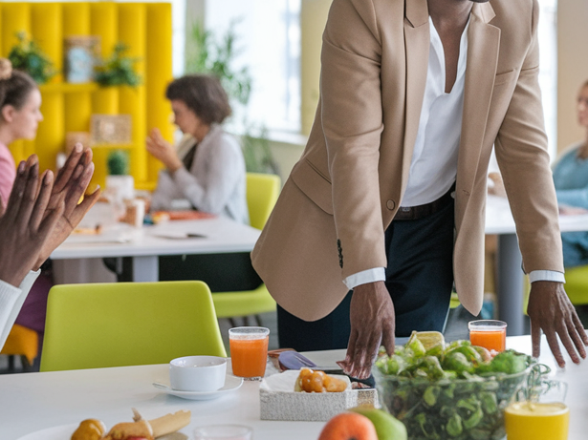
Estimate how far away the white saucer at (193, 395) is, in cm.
183.3
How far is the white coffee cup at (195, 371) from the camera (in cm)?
182.4
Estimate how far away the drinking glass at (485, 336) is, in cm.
191.9
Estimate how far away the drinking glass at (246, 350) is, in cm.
195.4
